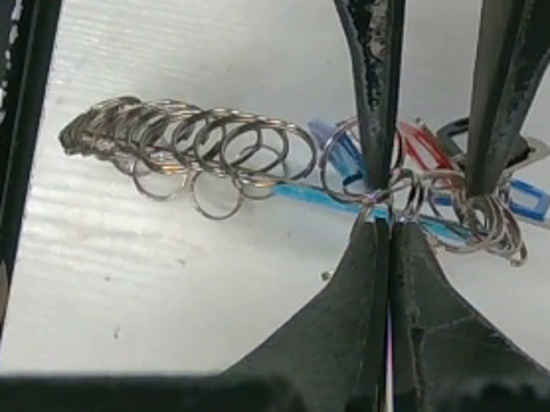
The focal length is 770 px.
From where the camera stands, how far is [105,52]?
0.32m

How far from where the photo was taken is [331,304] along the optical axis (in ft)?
0.33

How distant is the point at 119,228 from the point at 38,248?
3.3 cm

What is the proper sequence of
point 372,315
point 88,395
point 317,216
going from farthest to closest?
point 317,216, point 372,315, point 88,395

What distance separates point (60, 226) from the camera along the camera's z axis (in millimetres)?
329

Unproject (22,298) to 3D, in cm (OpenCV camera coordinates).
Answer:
(-10.0, 3.6, 33.4)

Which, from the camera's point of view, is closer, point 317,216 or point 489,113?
point 489,113

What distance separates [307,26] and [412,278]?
0.725ft

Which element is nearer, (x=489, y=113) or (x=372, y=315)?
(x=372, y=315)

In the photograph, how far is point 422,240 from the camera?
130 millimetres

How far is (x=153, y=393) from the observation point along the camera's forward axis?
36 mm

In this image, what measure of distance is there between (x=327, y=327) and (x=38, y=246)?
0.26 metres

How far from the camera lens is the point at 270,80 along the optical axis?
317 millimetres

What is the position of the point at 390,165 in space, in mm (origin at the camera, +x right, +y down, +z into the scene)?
(24, -8, 158)

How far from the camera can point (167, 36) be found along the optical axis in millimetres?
316

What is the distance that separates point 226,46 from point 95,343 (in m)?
0.13

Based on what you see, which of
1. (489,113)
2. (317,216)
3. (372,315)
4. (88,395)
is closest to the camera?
(88,395)

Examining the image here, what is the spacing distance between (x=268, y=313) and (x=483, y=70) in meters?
0.20

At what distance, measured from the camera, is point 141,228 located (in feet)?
1.08

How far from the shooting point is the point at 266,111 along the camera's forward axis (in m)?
0.32

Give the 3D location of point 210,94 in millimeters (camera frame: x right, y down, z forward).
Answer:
(-25, -46, 319)

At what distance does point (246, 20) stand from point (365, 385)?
0.842ft
